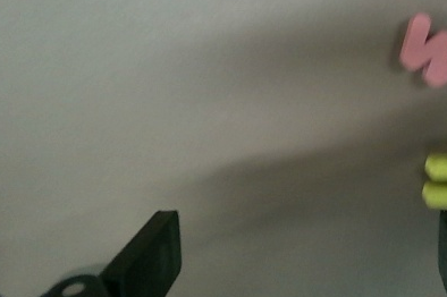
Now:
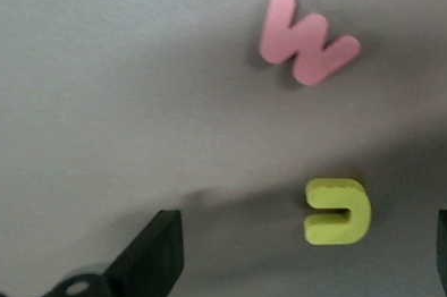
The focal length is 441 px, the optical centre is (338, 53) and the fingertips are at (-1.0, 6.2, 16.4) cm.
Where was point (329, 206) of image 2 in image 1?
[444, 179]
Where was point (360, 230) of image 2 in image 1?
out of view
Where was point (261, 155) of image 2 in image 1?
[393, 137]
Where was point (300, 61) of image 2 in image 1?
[431, 68]
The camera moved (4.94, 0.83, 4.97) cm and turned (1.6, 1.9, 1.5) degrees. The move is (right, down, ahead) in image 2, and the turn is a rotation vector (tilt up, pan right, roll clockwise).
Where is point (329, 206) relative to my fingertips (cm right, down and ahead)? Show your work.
In image 1: (444, 179)
Lens distortion: small
With the camera's turn undone = (444, 179) rotated by (-1.6, -1.9, -1.5) degrees = (433, 189)
Shift in x = 433 - 329 = 104 px
Pixels from centre = 433 - 338 = 95 px
Depth = (focal length · move right - pixels from centre · move ahead) / shift = (441 · 4.94 - 95 · 4.97) / 104 = (2178.54 - 472.15) / 104 = 1706.39 / 104 = 16.4 cm
Right of the camera = (x - centre x) · depth / focal length = (329 - 338) · 16.4 / 441 = -0.3 cm
Down from the camera = (y - centre y) · depth / focal length = (206 - 53) · 16.4 / 441 = 5.7 cm
From the fingertips = (right, down, depth) - fingertips = (-0.3, 5.7, 16.4) - (-1.0, 6.2, 16.4) = (0.7, -0.5, 0.0) cm
Between the fingers? yes
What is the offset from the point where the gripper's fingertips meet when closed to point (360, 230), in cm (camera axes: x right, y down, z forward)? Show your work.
In image 1: out of view, so can't triangulate
Depth by eye ≈ 16.5 cm
Right of the camera = (x - centre x) · depth / focal length = (360 - 338) · 16.5 / 441 = 0.8 cm
Down from the camera = (y - centre y) · depth / focal length = (230 - 53) · 16.5 / 441 = 6.6 cm
From the fingertips = (right, down, depth) - fingertips = (0.8, 6.6, 16.5) - (-1.0, 6.2, 16.4) = (1.8, 0.4, 0.1) cm
Between the fingers? yes
